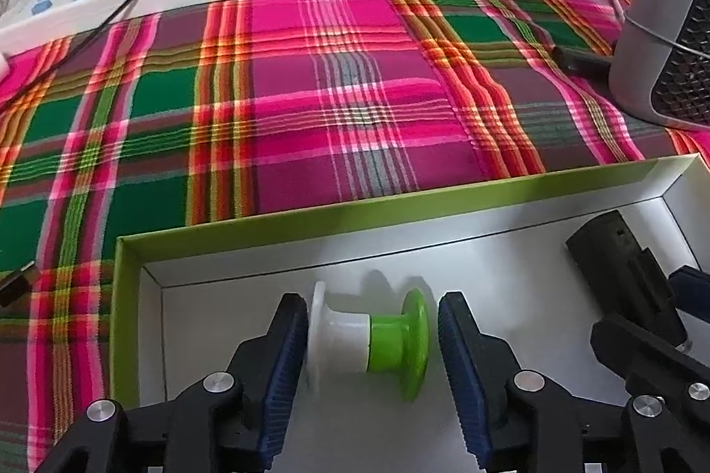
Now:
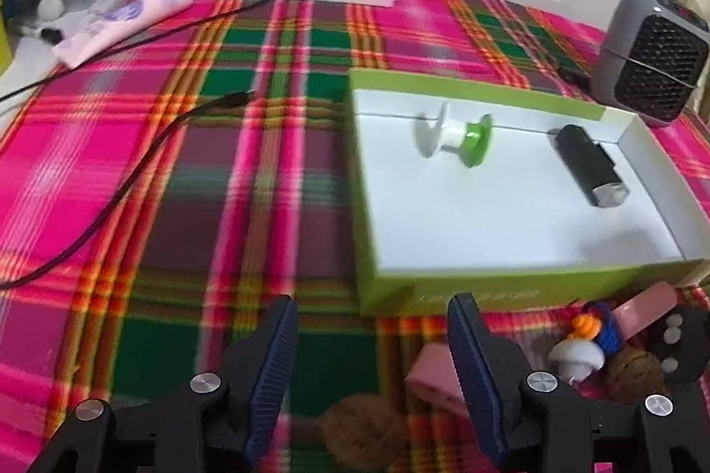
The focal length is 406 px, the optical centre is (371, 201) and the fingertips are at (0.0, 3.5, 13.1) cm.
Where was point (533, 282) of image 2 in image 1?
out of view
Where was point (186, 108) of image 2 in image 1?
out of view
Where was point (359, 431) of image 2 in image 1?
out of view
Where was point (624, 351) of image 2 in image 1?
out of view
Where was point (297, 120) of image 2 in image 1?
[88, 320]
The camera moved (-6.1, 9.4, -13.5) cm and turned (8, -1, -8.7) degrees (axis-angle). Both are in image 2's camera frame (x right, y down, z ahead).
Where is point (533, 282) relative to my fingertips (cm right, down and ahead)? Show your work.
In image 1: out of view, so can't triangulate
Depth by eye ≈ 15.9 cm
Right of the camera ≈ 6.8 cm
Down from the camera ≈ 3.4 cm
From the fingertips = (right, down, depth) - fingertips = (6.8, 3.4, 15.9) - (0.0, 3.5, 13.1) = (6.8, -0.1, 2.8) cm
Between the fingers? no
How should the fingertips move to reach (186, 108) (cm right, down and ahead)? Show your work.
In image 1: out of view, so can't triangulate
Depth by eye ≈ 24.2 cm
Right of the camera ≈ -12.2 cm
Down from the camera ≈ -6.1 cm
From the fingertips = (right, down, depth) - fingertips = (-12.2, -6.1, 24.2) - (0.0, 3.5, 13.1) = (-12.2, -9.6, 11.1) cm
Between the fingers? no
